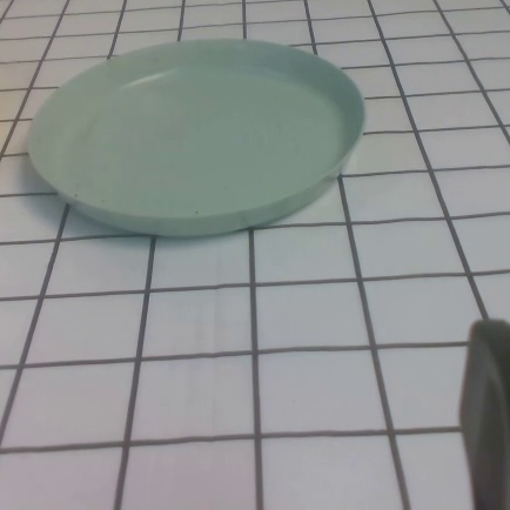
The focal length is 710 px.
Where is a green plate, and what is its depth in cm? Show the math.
Position in the image: (194, 133)
Endpoints: (28, 138), (360, 138)
Size in the image = 360 − 28 = 332 px
True size ≈ 18.2 cm
Depth = focal length × true size ÷ size in the image = 710 × 18.2 ÷ 332 = 38.9 cm
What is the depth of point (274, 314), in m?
0.308
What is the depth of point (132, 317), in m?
0.310
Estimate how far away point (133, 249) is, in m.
0.344
